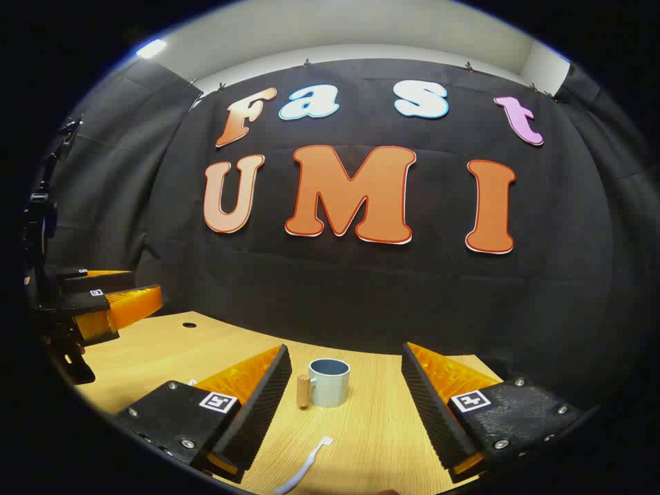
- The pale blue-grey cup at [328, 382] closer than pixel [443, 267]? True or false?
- true
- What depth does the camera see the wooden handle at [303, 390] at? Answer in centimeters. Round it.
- 30 centimeters
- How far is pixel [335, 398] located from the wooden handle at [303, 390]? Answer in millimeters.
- 68 millimeters
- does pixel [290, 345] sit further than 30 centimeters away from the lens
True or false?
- true
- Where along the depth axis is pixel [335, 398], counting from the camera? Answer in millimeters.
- 315 millimeters
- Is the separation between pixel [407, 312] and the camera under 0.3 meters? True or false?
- false
